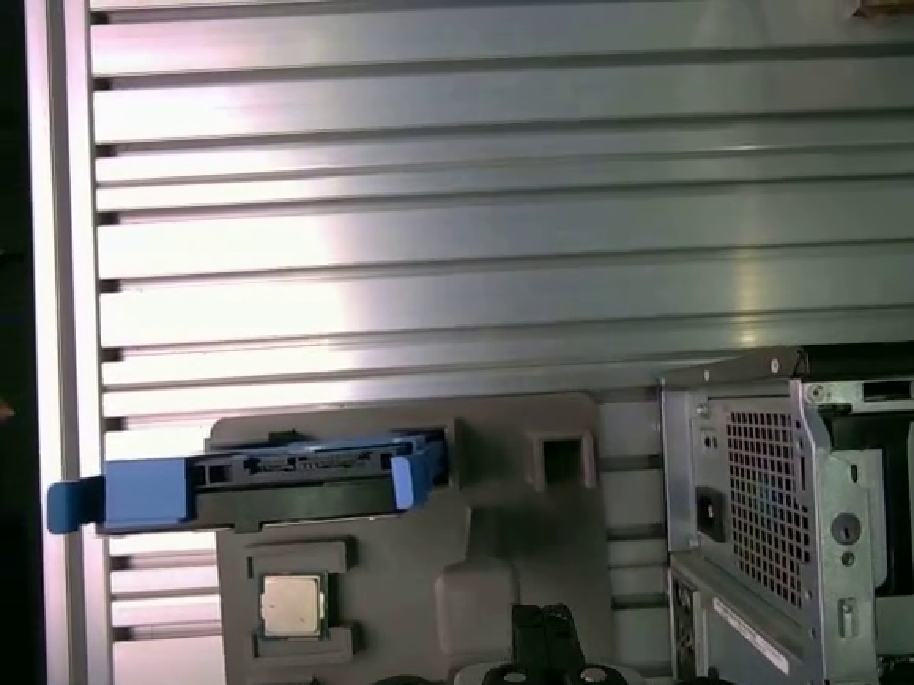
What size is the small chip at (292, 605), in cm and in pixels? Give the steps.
True span ≈ 3.4 cm
Edge pixels: (292, 575), (292, 638)
Span in pixels = 638 - 575 = 63 px
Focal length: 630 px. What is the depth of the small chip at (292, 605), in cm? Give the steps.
Depth = focal length · true span / span in pixels = 630 · 3.4 / 63 = 34.0 cm
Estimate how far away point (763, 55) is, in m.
0.37
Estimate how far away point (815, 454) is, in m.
0.19
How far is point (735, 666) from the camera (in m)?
0.26
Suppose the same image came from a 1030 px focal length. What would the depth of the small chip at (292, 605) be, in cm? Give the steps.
Depth = focal length · true span / span in pixels = 1030 · 3.4 / 63 = 55.6 cm
